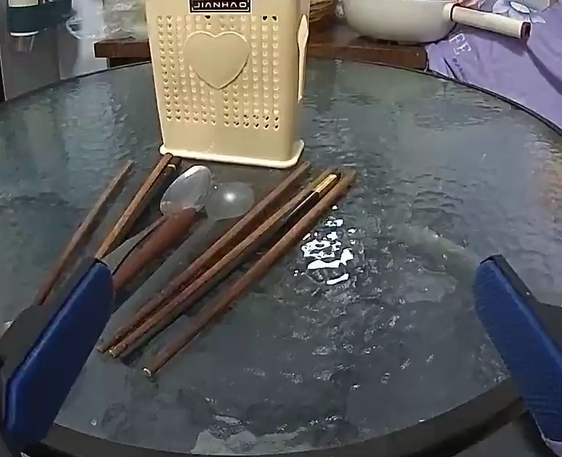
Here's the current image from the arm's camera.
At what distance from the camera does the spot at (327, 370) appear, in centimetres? 21.5 centimetres
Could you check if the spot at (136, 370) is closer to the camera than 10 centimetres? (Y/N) N
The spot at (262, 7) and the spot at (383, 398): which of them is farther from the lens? the spot at (262, 7)
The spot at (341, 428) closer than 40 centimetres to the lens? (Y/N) Y
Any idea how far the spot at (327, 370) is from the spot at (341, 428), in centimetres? 3.5 centimetres
